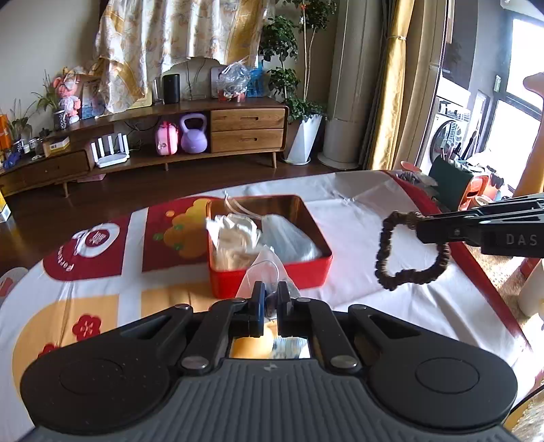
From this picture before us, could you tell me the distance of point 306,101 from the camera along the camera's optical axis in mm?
1724

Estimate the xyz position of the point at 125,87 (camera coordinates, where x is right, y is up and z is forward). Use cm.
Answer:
(-95.9, 92.9, 131.3)

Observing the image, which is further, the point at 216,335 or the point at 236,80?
the point at 236,80

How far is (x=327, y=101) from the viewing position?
174.9cm

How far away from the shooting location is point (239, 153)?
1.663 meters

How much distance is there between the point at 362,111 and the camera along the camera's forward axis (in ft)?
5.352

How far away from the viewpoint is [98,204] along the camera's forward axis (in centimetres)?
135.4

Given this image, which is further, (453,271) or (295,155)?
(295,155)

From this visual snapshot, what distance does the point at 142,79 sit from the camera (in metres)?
1.295

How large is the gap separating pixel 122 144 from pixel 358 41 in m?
1.765

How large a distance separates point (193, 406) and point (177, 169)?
185.7 centimetres

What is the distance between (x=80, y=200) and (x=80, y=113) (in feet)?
2.092

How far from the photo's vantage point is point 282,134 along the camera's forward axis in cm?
168.2

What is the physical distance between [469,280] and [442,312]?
14.3 cm

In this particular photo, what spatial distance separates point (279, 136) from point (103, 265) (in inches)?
59.71

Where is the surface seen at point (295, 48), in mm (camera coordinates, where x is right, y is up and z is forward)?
(174, 1203, 1407)

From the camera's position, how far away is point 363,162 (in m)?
1.805

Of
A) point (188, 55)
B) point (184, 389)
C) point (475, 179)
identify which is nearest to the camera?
point (184, 389)

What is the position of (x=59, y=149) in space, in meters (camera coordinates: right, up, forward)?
(-1.375, 0.504, 1.182)

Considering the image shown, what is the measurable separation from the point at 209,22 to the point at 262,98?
0.710 m

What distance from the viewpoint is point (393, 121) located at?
152.9cm

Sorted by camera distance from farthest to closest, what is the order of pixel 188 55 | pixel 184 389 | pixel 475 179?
pixel 188 55
pixel 475 179
pixel 184 389

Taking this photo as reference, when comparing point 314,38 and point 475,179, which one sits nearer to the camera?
point 475,179
